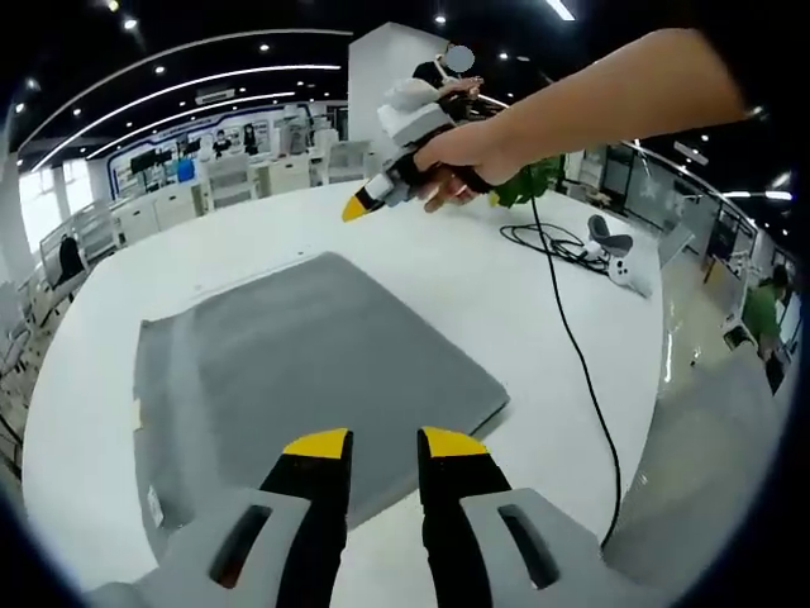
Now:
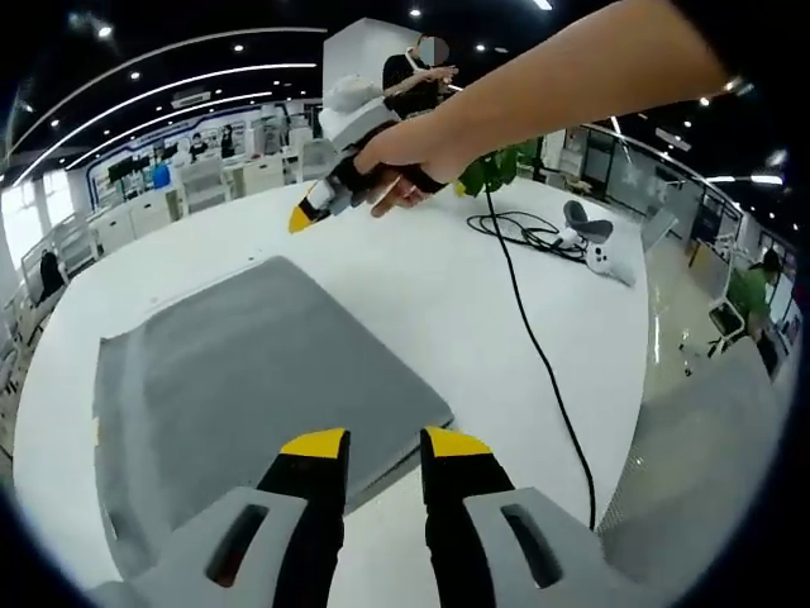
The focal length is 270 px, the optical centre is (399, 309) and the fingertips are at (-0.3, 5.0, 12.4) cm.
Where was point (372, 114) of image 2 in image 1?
[432, 116]
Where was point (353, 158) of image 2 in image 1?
[413, 155]
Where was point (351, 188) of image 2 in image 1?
[408, 182]
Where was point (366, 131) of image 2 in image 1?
[426, 131]
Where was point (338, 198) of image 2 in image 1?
[395, 190]
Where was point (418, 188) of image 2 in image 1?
[469, 187]
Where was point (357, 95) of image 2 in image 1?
[418, 96]
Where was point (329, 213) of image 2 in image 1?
[384, 204]
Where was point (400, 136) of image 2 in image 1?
[458, 138]
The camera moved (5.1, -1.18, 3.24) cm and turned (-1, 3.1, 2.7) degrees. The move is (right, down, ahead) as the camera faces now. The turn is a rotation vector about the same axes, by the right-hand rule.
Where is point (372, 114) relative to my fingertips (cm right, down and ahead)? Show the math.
Same point in image 1: (432, 116)
Lens distortion: too large to triangulate
Depth by eye ≈ 20.8 cm
Right of the camera ≈ -2.6 cm
Down from the camera ≈ -18.7 cm
Offset = (right, down, depth) − fingertips = (-2.6, -18.7, 20.8) − (-0.3, 5.0, 12.4) = (-2.3, -23.7, 8.4) cm
If I closed now, would that point be between the fingertips? no
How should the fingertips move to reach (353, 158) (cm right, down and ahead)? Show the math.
Same point in image 1: (413, 155)
Lens distortion: too large to triangulate
Depth by eye ≈ 23.5 cm
Right of the camera ≈ -4.6 cm
Down from the camera ≈ -15.0 cm
Offset = (right, down, depth) − fingertips = (-4.6, -15.0, 23.5) − (-0.3, 5.0, 12.4) = (-4.3, -20.0, 11.1) cm
If I closed now, would that point be between the fingertips? no
